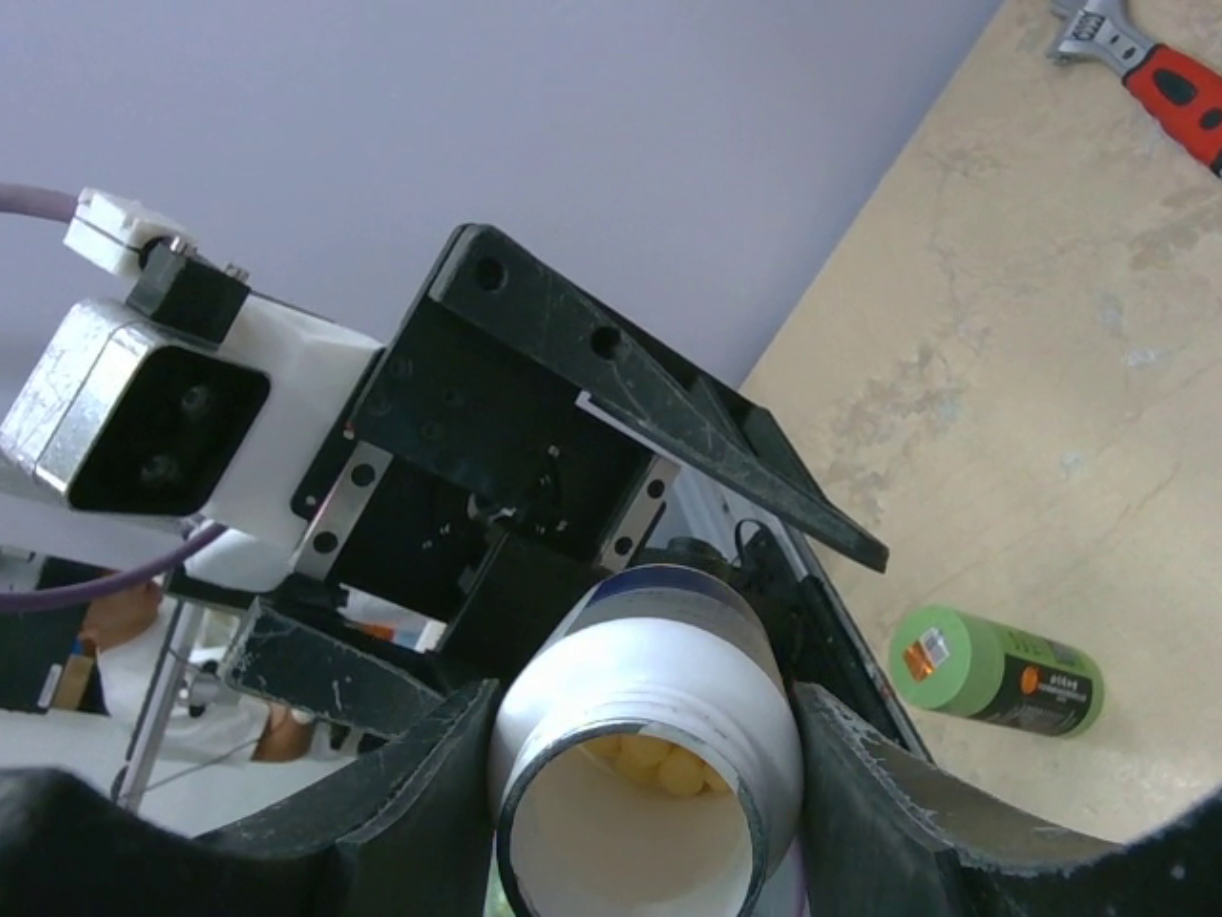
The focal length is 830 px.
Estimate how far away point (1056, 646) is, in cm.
42.1
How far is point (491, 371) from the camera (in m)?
0.21
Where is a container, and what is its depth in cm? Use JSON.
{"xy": [978, 669], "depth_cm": 37.9}
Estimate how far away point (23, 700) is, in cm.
100.5
